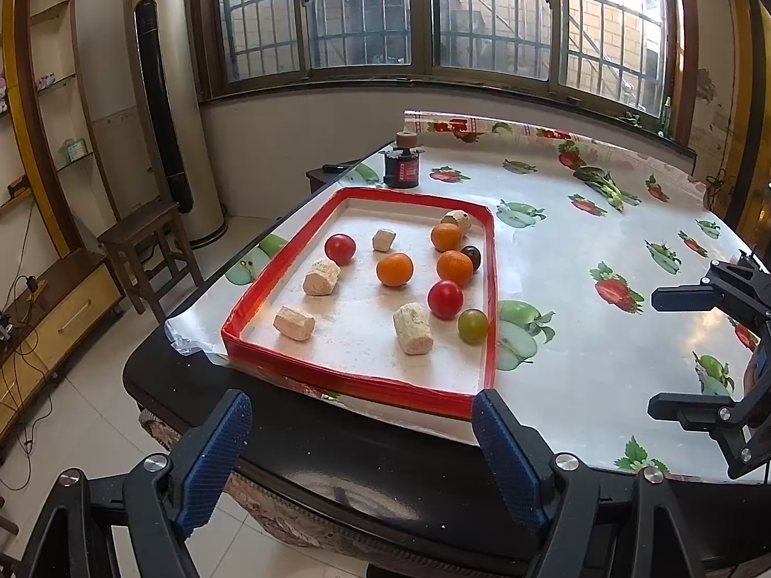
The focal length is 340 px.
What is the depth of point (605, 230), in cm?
41.4
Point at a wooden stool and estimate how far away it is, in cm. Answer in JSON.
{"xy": [146, 222], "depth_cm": 124.4}
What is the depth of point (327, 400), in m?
0.219
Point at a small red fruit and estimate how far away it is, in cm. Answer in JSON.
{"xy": [445, 298], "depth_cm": 27.3}
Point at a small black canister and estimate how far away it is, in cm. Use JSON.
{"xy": [403, 161], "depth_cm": 49.3}
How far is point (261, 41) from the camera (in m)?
1.533
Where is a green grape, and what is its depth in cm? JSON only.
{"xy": [472, 323], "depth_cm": 25.6}
